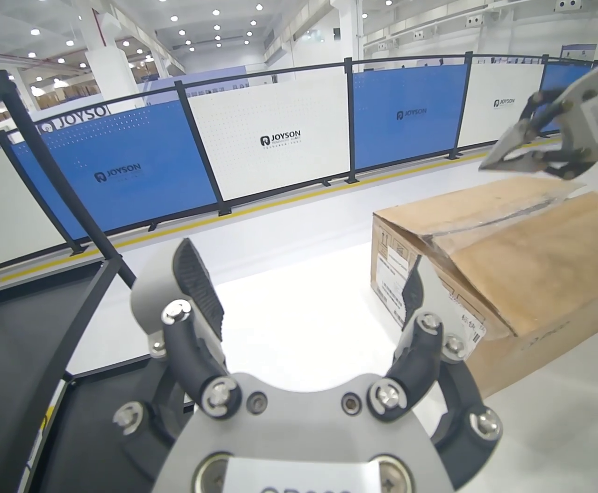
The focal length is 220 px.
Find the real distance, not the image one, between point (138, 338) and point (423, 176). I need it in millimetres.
Roughly 2931 mm
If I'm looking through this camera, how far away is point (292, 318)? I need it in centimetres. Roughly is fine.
Roughly 41 cm
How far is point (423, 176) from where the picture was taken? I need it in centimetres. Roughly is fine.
Roughly 251 cm
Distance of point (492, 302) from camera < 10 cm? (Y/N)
N
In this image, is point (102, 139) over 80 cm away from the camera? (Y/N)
Y
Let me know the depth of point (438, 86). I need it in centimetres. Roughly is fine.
Roughly 239 cm
